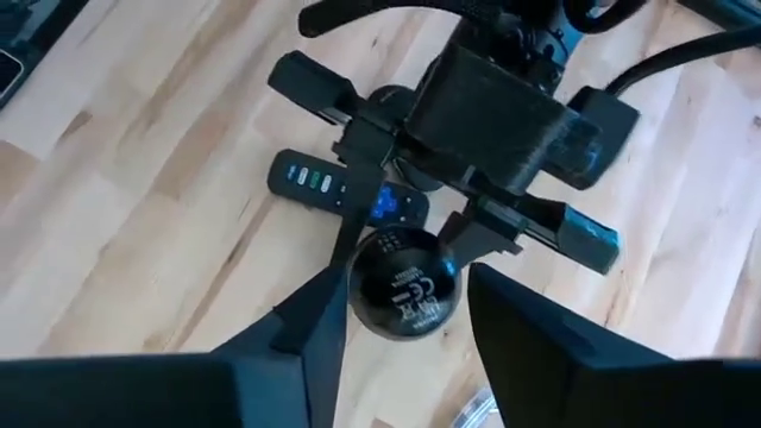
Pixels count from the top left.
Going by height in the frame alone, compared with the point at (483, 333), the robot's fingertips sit higher.
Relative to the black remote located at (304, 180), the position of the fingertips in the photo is lower.
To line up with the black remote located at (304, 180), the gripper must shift left.
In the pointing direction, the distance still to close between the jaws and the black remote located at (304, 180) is 21.4 centimeters.
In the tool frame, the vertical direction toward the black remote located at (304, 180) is down.
